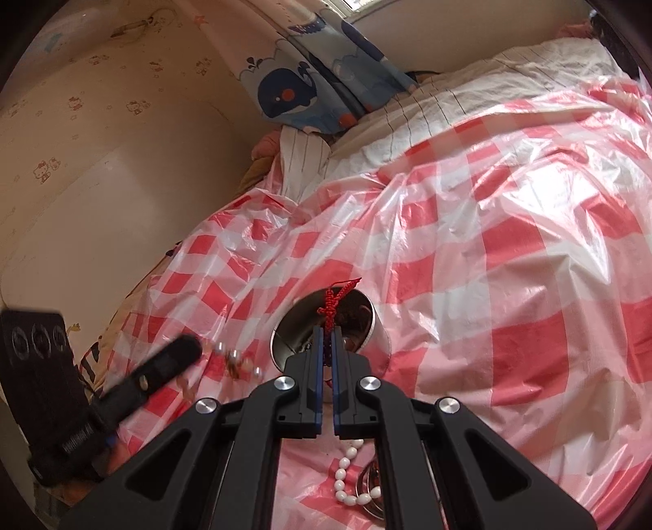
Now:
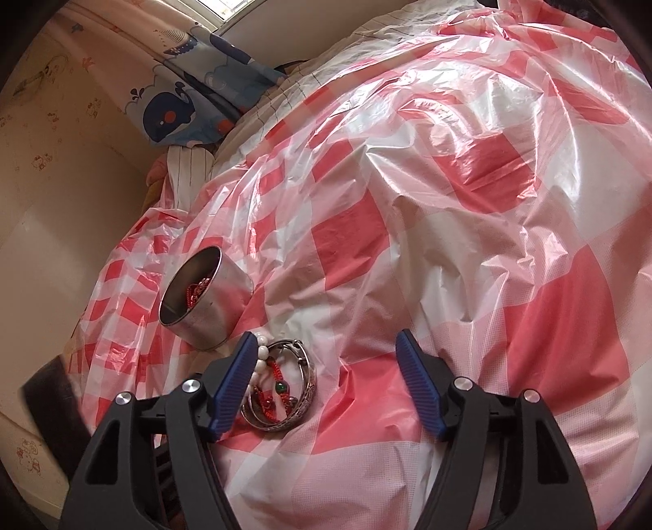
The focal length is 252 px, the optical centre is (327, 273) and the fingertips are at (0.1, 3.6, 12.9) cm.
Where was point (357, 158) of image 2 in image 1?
[554, 265]
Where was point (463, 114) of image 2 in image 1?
[642, 251]
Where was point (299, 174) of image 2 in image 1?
[463, 229]
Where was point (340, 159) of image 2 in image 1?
[528, 248]
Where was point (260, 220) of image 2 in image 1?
[405, 263]
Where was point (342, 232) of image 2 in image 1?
[524, 348]
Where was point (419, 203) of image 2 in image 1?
[610, 367]
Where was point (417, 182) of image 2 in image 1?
[607, 335]
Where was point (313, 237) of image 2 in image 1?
[492, 341]
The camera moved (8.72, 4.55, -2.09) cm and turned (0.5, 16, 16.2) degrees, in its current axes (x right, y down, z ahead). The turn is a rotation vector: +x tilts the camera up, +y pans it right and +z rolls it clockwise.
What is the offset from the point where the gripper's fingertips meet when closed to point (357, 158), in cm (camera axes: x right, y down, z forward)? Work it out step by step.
In image 1: (554, 265)
Lens distortion: too large to triangulate
Depth by eye: about 18.0 cm
Right of the camera: about 2.3 cm
Down from the camera: about -8.9 cm
From the fingertips = (right, down, depth) - fingertips = (2.3, -8.9, 18.0) - (0.1, 3.6, 12.9) = (2.2, -12.5, 5.1) cm
Would closing now pinch that exact spot? no
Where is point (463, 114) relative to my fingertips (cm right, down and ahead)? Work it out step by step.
In image 1: (642, 251)
Lens distortion: too large to triangulate
Depth by eye: about 14.3 cm
Right of the camera: about 10.4 cm
Down from the camera: about -12.2 cm
From the fingertips = (right, down, depth) - fingertips = (10.4, -12.2, 14.3) - (0.1, 3.6, 12.9) = (10.3, -15.8, 1.4) cm
Would closing now pinch that exact spot? no
